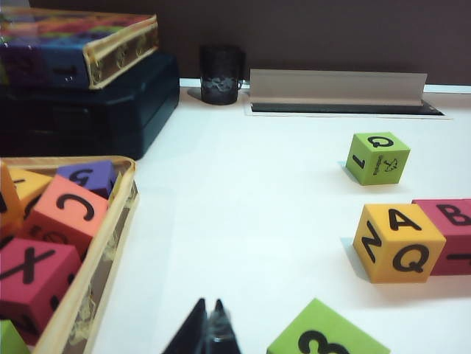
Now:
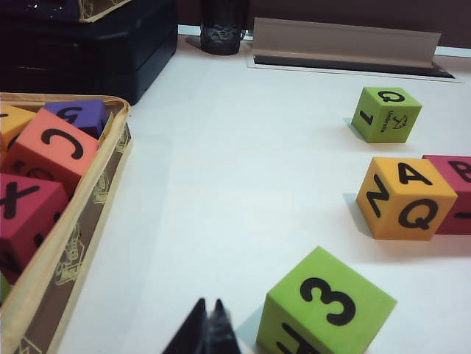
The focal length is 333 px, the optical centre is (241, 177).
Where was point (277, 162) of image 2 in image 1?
[276, 209]
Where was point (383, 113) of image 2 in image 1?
[373, 158]
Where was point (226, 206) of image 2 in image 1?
[228, 256]
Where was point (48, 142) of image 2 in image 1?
[62, 207]
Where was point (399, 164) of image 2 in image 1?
[390, 211]
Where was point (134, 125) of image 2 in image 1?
[140, 178]
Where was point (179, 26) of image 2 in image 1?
[181, 79]
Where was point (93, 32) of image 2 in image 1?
[101, 97]
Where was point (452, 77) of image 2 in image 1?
[442, 114]
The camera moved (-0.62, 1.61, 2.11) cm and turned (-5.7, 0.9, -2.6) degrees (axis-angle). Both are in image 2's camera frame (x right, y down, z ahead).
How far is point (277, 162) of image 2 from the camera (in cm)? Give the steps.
Match in image 1: (276, 209)
Lens distortion: small
Without the rotation = (276, 209) rotated by (5.7, -0.9, 2.6) degrees = (270, 177)
Disparity in y = 177 - 162 = 15 px
Pixels from centre = 177 - 177 = 0 px
Depth = (focal length * move down - pixels from centre * move ahead) / disparity = (333 * 1.61 - 0 * 2.11) / 15 = (536.13 - 0) / 15 = 536.13 / 15 = 35.7 cm
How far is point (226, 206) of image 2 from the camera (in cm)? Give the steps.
Match in image 1: (228, 256)
Lens distortion: small
Without the rotation = (228, 256) rotated by (5.7, -0.9, 2.6) degrees = (220, 221)
Disparity in y = 221 - 206 = 15 px
Pixels from centre = 221 - 177 = 44 px
Depth = (focal length * move down - pixels from centre * move ahead) / disparity = (333 * 1.61 - 44 * 2.11) / 15 = (536.13 - 92.84) / 15 = 443.29 / 15 = 29.6 cm
